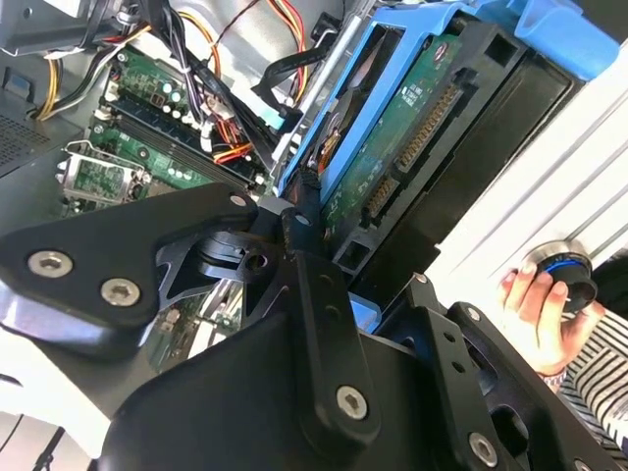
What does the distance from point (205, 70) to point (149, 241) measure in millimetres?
243

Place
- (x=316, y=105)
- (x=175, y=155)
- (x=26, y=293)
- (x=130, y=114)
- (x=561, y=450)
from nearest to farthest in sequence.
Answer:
(x=26, y=293) → (x=561, y=450) → (x=316, y=105) → (x=130, y=114) → (x=175, y=155)

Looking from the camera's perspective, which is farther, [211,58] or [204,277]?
[211,58]

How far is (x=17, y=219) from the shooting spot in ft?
1.079

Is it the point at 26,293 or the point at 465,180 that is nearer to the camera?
the point at 26,293

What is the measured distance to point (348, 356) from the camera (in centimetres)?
7.2

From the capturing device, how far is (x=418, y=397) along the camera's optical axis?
8.0 centimetres

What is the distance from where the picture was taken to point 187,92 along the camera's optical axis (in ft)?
0.934

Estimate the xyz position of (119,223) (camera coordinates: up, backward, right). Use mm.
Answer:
(2, -80, -40)

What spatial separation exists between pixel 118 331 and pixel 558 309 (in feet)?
1.424

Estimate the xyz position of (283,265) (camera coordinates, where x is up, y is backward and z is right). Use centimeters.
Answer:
(-0.8, -10.3, -0.8)

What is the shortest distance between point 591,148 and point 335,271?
39.1 centimetres

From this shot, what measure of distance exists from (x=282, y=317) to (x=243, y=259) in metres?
0.029

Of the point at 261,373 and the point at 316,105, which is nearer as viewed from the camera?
the point at 261,373

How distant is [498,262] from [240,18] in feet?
1.198

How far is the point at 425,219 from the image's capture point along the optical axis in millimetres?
111

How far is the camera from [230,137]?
303 mm

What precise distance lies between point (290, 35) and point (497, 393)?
0.317 m

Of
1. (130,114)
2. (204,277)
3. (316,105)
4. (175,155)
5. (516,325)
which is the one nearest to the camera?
(204,277)

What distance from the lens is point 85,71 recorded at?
33.6 centimetres

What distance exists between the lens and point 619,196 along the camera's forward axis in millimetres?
396

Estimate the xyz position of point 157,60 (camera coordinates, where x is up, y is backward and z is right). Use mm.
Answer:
(149, -331, -133)

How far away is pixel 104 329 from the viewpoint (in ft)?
0.197
